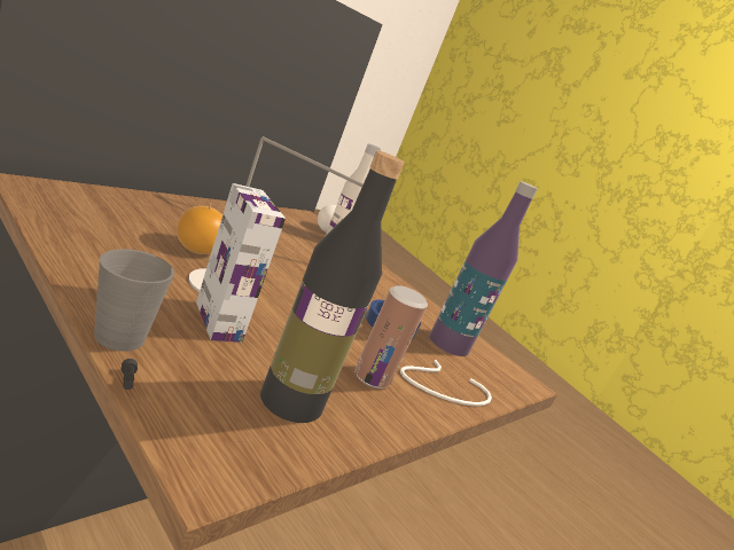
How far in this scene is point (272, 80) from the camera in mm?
1111

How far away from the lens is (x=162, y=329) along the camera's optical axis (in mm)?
655

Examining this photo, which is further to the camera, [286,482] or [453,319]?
[453,319]

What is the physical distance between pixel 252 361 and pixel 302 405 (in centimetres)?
11.4

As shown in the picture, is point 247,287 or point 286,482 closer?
point 286,482

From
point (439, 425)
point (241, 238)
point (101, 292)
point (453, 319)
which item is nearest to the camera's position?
point (101, 292)

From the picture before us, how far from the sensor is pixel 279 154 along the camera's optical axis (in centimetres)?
121.5

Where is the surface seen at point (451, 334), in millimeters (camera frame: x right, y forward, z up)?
(141, 899, -99)

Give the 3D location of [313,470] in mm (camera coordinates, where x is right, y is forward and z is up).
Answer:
(-53, 536, -195)

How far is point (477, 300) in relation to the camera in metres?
0.873

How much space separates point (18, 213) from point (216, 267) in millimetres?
333

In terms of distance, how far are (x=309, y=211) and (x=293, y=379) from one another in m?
0.833

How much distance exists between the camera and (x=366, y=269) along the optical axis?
0.534m

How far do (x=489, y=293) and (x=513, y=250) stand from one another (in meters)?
0.079

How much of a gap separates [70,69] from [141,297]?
53.0 cm

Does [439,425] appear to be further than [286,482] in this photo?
Yes

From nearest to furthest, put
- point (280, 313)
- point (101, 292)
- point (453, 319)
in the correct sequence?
point (101, 292)
point (280, 313)
point (453, 319)

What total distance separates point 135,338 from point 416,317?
330mm

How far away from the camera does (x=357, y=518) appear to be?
174.7 centimetres

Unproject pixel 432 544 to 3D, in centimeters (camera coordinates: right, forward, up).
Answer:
(21.7, 176.8, -88.8)

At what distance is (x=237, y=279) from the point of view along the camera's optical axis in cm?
64.7

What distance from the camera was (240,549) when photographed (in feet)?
4.874

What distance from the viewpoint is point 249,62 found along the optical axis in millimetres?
1058
